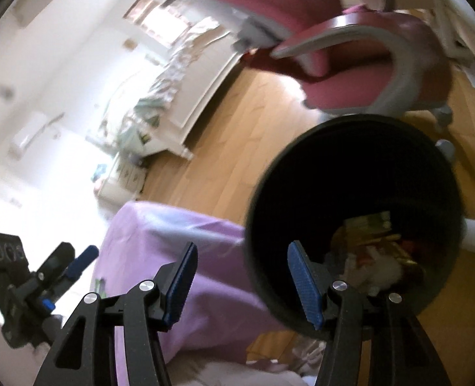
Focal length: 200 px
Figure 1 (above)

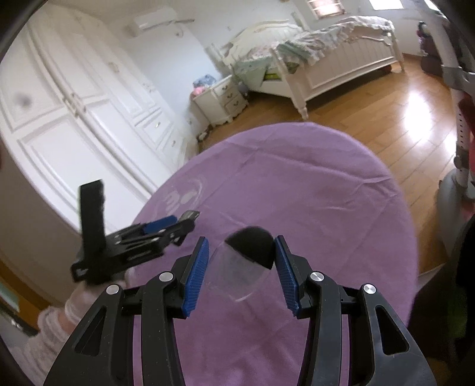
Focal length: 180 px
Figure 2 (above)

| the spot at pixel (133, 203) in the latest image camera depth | 0.7 meters |
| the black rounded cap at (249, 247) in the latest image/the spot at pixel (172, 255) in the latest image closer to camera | the black rounded cap at (249, 247) in the latest image |
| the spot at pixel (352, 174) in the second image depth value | 0.2 meters |
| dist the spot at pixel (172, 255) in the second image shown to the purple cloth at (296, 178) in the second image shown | 0.2 meters |
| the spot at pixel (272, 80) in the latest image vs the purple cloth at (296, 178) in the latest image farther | the spot at pixel (272, 80) in the latest image |
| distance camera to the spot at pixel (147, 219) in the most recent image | 0.4 meters |
